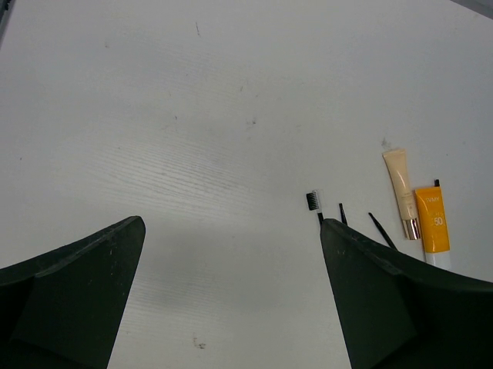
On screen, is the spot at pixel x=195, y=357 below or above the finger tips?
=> below
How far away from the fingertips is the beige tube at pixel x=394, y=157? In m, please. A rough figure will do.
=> 0.35
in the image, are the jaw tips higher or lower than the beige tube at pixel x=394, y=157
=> lower
